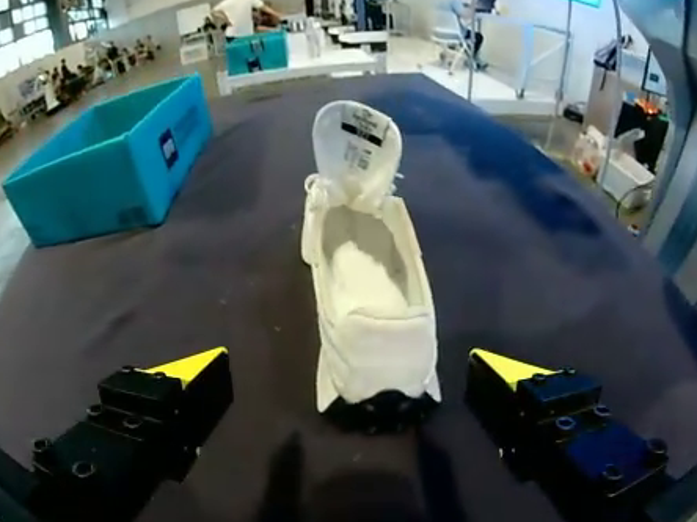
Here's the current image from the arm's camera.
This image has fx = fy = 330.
Which is closer to where the photo was taken from, the dark table at (x=558, y=237) or the tongue at (x=355, y=141)?
=> tongue
Which is closer to where the photo was taken from, the teal shoebox at (x=113, y=160) or the surface at (x=278, y=177)?
=> teal shoebox at (x=113, y=160)
Which is closer to where the photo was taken from, the surface at (x=536, y=199) or the surface at (x=415, y=10)?
=> surface at (x=536, y=199)
